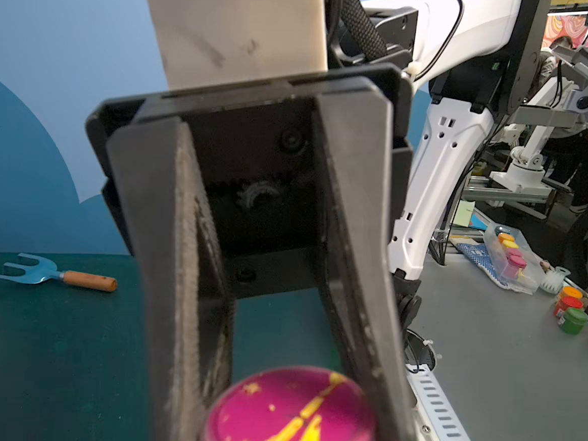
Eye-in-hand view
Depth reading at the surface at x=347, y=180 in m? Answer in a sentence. It's roughly 0.075 m from the lens.
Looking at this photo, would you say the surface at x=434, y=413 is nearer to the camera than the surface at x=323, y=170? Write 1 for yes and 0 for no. 0
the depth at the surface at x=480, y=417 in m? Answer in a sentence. The depth is 0.425 m.
